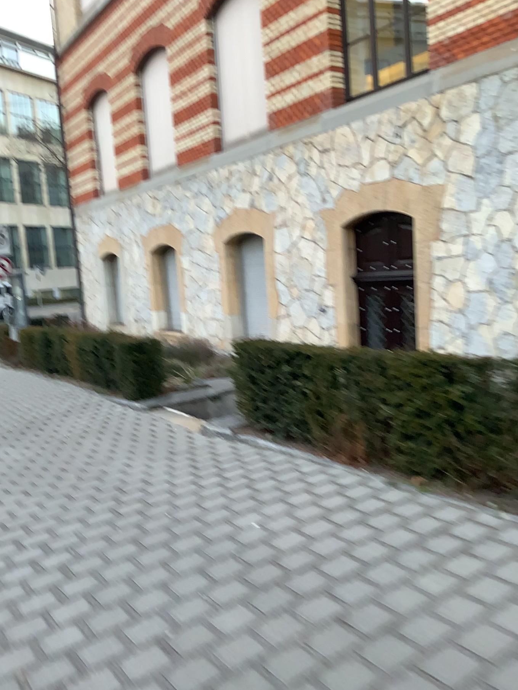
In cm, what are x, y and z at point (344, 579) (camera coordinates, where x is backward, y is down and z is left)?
(-274, 105, -39)

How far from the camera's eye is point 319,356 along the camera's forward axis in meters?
4.63

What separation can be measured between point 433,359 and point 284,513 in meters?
1.32

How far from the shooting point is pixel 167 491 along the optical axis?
4.22 metres

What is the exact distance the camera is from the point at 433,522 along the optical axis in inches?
127

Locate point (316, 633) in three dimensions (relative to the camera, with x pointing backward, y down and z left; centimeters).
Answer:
(-238, 113, -22)

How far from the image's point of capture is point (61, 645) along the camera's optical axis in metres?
2.49

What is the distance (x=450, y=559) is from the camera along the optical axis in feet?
9.30

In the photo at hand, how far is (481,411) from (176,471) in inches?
90.2

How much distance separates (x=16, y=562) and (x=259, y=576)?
1.44 m

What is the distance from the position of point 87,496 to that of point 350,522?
2.06m

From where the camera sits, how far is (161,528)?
11.7 ft

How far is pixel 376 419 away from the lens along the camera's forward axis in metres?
4.18

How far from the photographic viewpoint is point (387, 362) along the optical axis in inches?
159

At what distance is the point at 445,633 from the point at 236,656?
785mm

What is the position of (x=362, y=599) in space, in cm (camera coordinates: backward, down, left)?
(-256, 107, -43)

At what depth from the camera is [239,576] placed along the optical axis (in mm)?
2892

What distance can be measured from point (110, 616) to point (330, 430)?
2.31 meters
